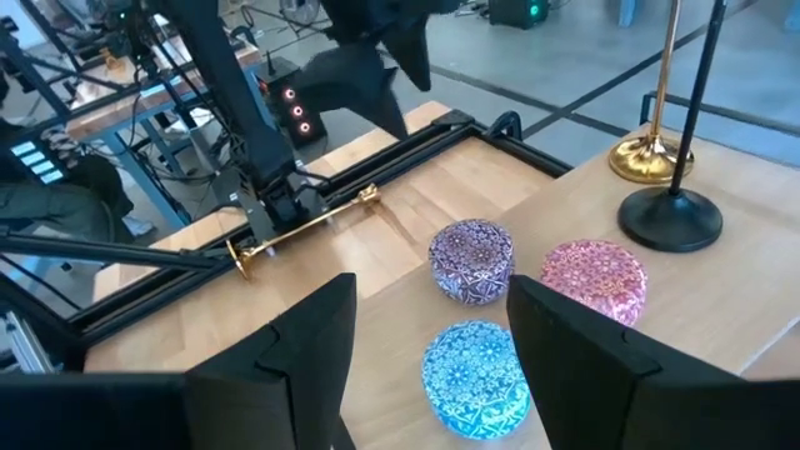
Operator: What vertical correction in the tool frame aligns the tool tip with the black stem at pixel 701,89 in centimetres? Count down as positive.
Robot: -4.6
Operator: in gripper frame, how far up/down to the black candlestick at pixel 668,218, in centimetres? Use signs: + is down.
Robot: 4.6
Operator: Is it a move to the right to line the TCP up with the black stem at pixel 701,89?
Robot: yes
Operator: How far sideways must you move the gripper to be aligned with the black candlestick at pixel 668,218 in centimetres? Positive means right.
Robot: 18.8
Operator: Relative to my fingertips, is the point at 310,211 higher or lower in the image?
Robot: higher
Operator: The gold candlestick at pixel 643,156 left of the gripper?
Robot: no
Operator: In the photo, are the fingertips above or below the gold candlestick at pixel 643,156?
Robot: below
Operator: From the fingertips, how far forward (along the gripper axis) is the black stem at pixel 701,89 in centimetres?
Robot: 15.9
